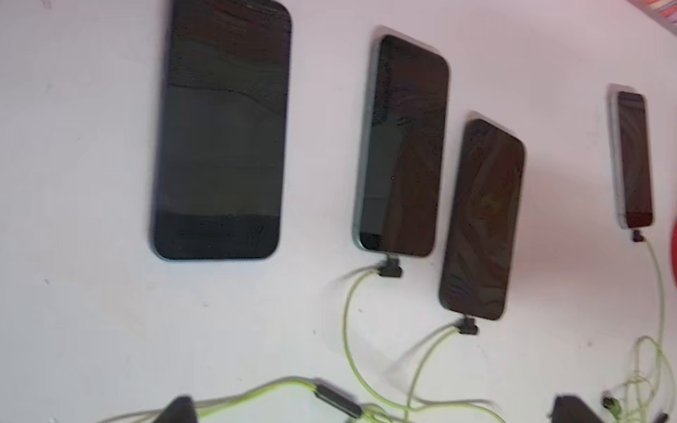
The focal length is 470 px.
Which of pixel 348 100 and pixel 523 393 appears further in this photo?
pixel 523 393

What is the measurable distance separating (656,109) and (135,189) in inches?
24.24

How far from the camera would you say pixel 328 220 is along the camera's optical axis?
31.3 centimetres

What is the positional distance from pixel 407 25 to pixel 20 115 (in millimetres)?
255

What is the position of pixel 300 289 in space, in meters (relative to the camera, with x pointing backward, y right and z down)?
(-0.302, -0.022, 0.044)

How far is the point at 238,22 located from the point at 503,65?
25.2 centimetres

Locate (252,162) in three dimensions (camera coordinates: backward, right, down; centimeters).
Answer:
(-28.0, -5.0, -2.8)

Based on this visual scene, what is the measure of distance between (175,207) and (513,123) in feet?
0.993

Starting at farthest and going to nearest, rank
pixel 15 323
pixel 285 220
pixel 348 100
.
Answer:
pixel 348 100, pixel 285 220, pixel 15 323

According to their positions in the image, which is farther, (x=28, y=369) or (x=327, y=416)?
(x=327, y=416)

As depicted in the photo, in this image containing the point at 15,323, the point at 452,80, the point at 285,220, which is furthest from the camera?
the point at 452,80

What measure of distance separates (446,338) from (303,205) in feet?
0.505

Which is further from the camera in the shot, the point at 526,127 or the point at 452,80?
the point at 526,127

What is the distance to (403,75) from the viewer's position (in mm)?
338

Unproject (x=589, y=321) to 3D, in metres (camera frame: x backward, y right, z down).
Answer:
(-0.466, 0.251, 0.101)

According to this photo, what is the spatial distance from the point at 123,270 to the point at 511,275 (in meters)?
0.304

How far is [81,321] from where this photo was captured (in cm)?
24.2

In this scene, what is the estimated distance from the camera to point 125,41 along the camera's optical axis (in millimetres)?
252

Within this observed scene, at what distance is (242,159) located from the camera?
0.912 feet

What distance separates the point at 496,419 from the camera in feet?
1.284

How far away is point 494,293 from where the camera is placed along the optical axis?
0.389 meters

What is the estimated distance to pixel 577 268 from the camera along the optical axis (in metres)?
0.462

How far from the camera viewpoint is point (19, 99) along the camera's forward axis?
0.749ft
